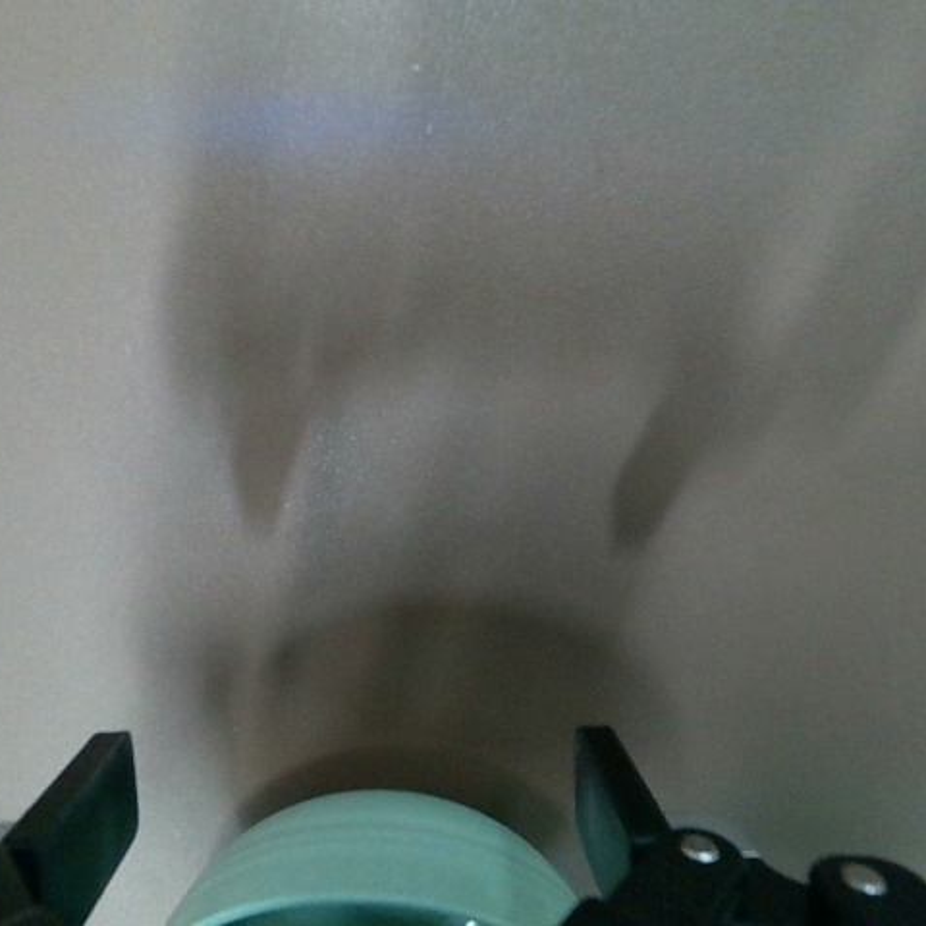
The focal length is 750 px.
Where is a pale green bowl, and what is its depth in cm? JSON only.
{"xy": [357, 857], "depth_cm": 18.0}
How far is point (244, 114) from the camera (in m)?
0.148
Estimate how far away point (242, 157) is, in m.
0.151
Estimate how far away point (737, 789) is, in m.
0.217
